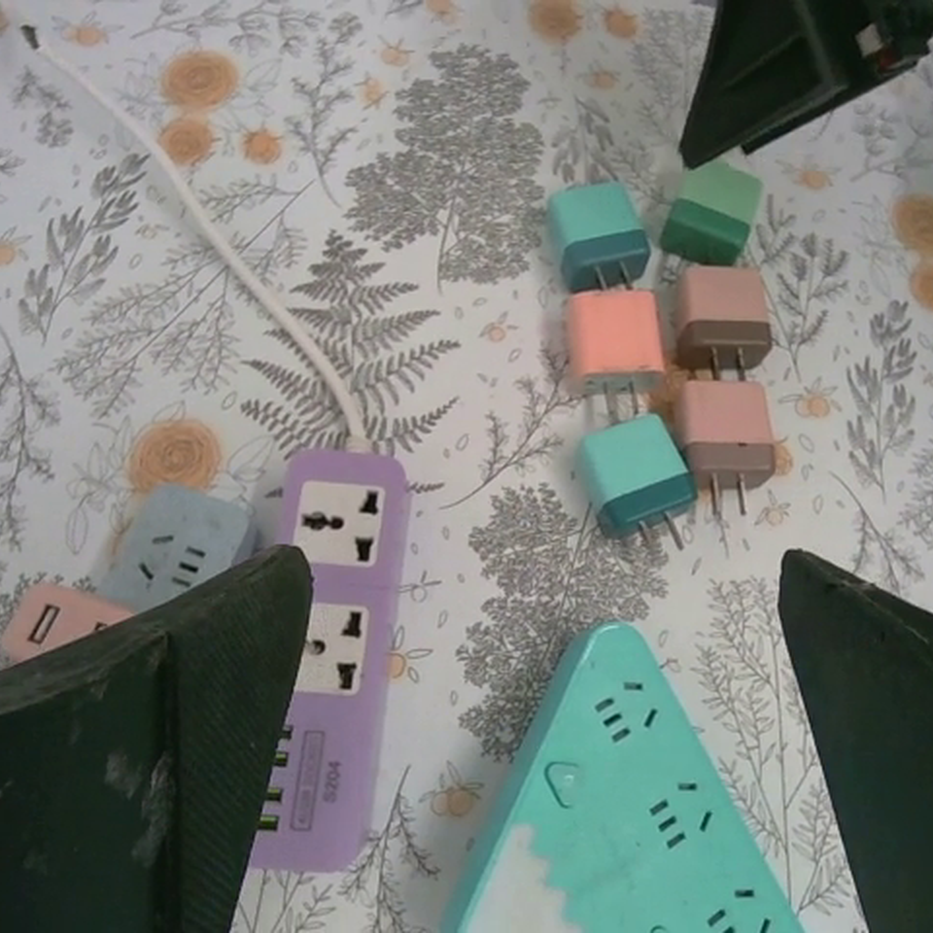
Asked to hand over the right-hand one of the two as seen in the picture, which would you give, the teal triangular socket located at (640, 817) or the purple socket strip located at (337, 661)?
Options: the purple socket strip | the teal triangular socket
=> the teal triangular socket
Tap the teal triangular socket located at (640, 817) on its right side, camera view. Does the teal triangular socket located at (640, 817) end up closer or farther, relative to the purple socket strip located at (337, 661)?
Options: closer | farther
=> closer
Suppose you tipped the photo onto its side so its top edge faced right. Which of the teal triangular socket located at (640, 817) or the blue-grey adapter located at (173, 556) would sit nearer the right edge?
Options: the blue-grey adapter | the teal triangular socket
=> the blue-grey adapter
With image rows numbered from the top starting at zero, is the row number of the teal triangular socket located at (640, 817) smaller than that of the blue-grey adapter located at (173, 556)?
Options: yes | no
=> no
